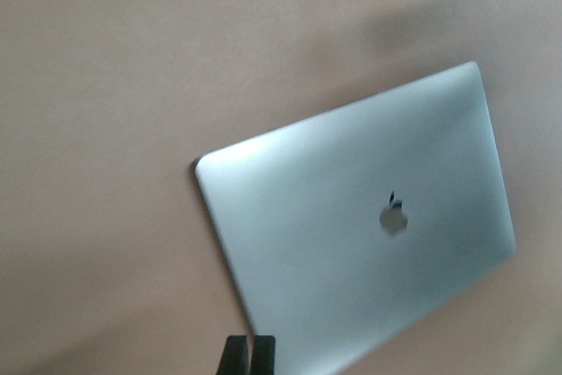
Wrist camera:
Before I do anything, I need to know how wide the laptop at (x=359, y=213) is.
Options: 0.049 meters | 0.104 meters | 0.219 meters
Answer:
0.219 meters
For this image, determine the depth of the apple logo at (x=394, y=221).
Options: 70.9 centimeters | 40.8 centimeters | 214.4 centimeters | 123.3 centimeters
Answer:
40.8 centimeters
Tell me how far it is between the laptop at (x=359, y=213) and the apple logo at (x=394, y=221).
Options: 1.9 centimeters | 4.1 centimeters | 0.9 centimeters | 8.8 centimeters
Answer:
4.1 centimeters
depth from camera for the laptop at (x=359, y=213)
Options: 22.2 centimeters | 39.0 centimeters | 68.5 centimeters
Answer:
39.0 centimeters
